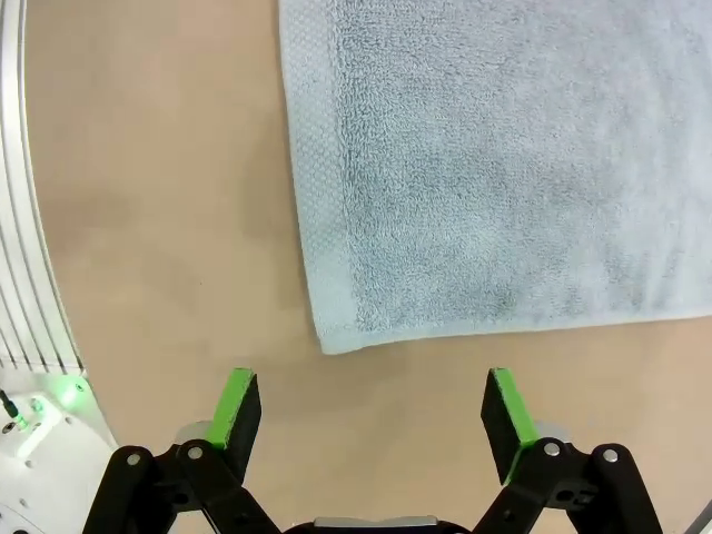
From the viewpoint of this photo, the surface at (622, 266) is 168 mm away.
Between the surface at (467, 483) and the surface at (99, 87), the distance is 286 mm.
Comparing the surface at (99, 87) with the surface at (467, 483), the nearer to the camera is the surface at (99, 87).
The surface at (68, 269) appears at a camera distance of 160 mm.
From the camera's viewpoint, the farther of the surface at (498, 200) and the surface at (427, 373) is the surface at (427, 373).
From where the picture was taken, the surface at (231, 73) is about 133 mm away.
